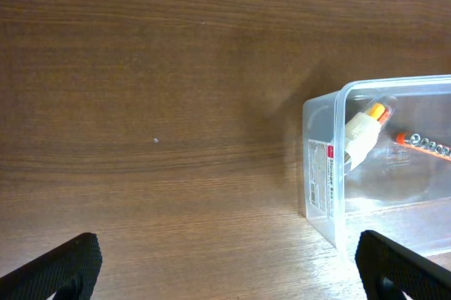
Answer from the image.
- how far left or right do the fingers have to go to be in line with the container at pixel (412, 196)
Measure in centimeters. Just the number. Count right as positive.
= 26.6
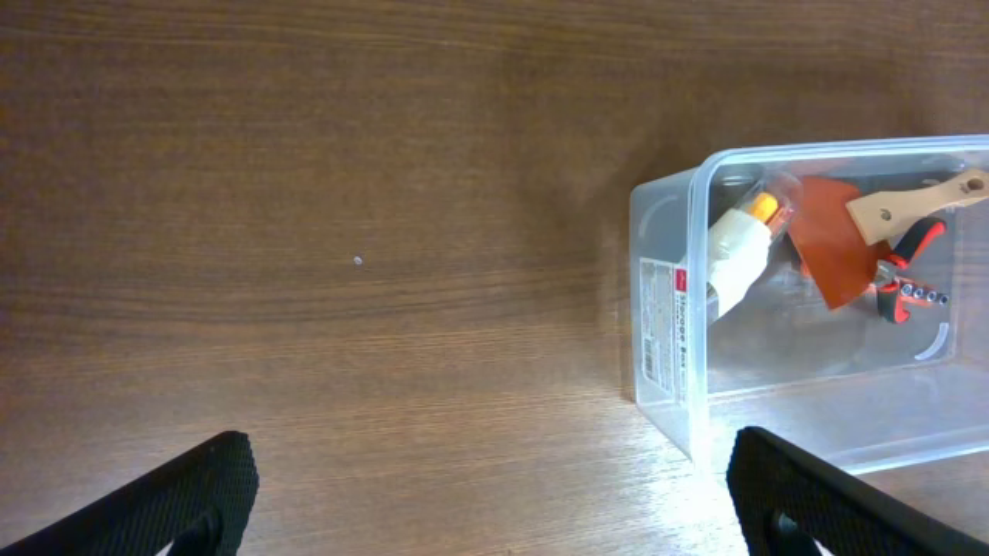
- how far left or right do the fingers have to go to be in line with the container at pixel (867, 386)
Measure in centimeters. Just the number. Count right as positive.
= 30.2
